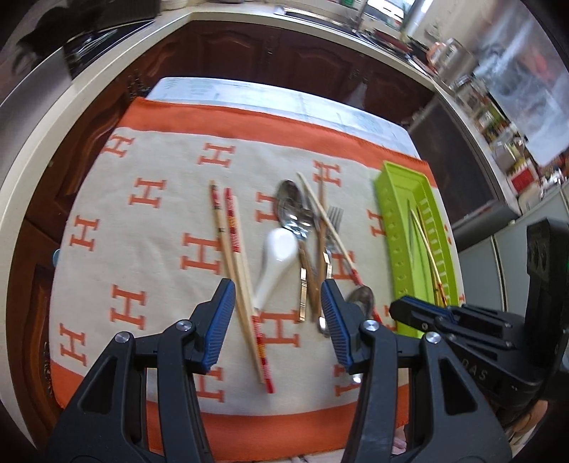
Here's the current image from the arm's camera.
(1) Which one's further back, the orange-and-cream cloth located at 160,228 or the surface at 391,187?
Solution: surface at 391,187
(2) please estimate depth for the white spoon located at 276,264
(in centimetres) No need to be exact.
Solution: 23
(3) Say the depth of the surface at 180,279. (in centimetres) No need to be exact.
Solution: 21
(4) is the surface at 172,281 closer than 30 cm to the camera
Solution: Yes.
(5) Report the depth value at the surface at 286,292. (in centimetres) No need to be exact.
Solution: 23
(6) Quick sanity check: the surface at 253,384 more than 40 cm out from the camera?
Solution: No.
